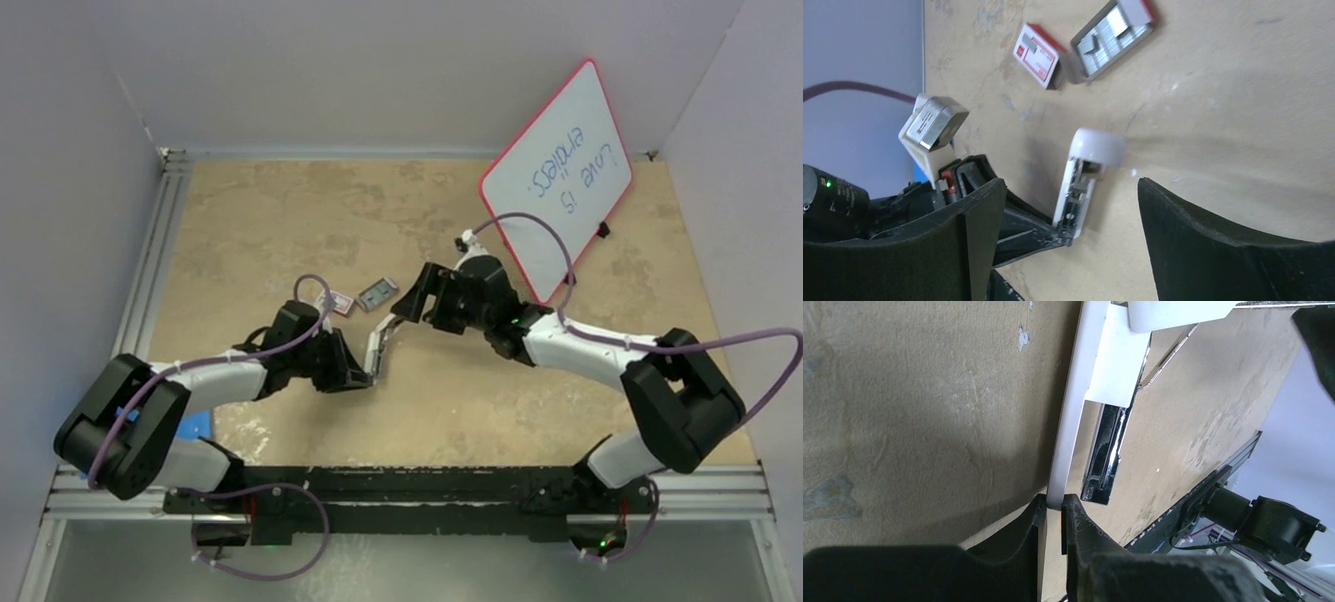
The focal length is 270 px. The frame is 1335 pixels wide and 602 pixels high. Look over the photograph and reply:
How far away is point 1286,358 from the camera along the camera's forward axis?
508mm

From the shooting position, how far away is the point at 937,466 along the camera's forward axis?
0.338 ft

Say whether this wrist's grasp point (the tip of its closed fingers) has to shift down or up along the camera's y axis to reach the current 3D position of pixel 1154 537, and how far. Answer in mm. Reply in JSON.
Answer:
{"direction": "down", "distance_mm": 91}

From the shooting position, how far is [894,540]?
0.341ft

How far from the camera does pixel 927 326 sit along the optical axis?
0.081 metres

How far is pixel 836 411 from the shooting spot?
74 mm

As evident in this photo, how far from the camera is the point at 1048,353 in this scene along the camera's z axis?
0.117m

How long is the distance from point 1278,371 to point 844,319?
2.128ft

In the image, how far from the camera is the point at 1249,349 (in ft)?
1.046

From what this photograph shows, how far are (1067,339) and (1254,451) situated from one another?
28.44 inches

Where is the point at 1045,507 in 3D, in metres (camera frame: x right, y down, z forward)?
(-0.013, 0.025, 0.126)

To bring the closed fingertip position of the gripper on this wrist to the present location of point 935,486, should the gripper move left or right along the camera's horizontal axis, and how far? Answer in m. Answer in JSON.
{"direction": "left", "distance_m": 0.047}

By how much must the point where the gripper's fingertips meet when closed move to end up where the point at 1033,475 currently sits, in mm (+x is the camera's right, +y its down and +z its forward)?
(-14, -13, -4)

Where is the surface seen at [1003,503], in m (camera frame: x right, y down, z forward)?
(-0.036, 0.025, 0.138)

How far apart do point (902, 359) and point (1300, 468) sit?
0.787 m

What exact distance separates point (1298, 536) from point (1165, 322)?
0.424 metres

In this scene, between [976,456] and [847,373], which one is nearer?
[847,373]

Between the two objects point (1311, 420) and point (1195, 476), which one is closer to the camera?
point (1195, 476)

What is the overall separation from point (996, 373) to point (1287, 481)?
769mm

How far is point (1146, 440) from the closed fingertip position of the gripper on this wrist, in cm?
11.0

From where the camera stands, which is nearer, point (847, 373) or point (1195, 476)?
point (847, 373)

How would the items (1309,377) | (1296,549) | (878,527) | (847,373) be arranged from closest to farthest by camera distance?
1. (847,373)
2. (878,527)
3. (1296,549)
4. (1309,377)

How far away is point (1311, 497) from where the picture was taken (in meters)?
0.614

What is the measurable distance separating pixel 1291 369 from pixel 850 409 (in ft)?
2.482

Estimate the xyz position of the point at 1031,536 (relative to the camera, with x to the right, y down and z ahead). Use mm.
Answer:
(-14, 27, 88)

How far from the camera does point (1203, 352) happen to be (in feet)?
0.754

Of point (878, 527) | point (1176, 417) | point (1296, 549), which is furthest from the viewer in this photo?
point (1296, 549)
